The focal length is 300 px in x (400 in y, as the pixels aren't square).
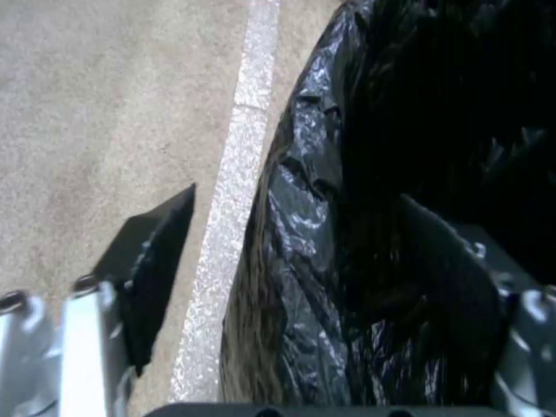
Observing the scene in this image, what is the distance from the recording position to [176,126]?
377 mm

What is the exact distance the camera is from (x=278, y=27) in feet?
1.445

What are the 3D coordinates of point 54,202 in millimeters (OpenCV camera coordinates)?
(-252, -5, 331)

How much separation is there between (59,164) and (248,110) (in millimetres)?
230

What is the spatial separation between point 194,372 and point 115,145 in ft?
0.725

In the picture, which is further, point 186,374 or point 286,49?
point 286,49

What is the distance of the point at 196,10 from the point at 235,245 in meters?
0.271

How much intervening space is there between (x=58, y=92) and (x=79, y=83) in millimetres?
25

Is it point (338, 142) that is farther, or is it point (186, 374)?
point (186, 374)

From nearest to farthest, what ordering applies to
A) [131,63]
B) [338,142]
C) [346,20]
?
[338,142] → [346,20] → [131,63]

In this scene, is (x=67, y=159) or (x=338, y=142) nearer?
(x=338, y=142)

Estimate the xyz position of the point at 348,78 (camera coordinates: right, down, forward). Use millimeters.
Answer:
(31, -43, 134)

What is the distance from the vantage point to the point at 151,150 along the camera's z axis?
1.197 feet

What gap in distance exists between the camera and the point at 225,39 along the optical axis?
42.3cm

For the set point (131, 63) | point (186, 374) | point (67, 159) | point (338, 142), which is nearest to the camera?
point (338, 142)

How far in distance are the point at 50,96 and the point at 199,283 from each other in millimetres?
255

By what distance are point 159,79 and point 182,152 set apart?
87 mm

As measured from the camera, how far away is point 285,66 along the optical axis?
423mm

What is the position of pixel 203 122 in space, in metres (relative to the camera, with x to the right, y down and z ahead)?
(-0.095, -0.083, 0.384)

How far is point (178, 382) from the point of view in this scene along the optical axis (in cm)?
29.9

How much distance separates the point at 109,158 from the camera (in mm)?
354

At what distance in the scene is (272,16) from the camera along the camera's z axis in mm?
444

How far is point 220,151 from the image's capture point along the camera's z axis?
37.6cm
